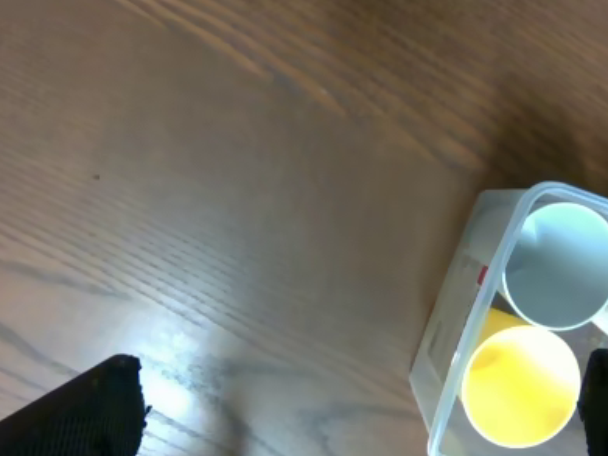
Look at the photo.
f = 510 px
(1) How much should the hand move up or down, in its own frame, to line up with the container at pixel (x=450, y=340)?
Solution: It's 14.6 cm down in the gripper's frame.
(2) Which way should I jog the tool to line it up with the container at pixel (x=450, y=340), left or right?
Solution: Right, as far as I can tell.
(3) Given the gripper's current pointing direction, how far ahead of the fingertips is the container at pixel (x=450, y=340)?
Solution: 17.5 cm ahead.
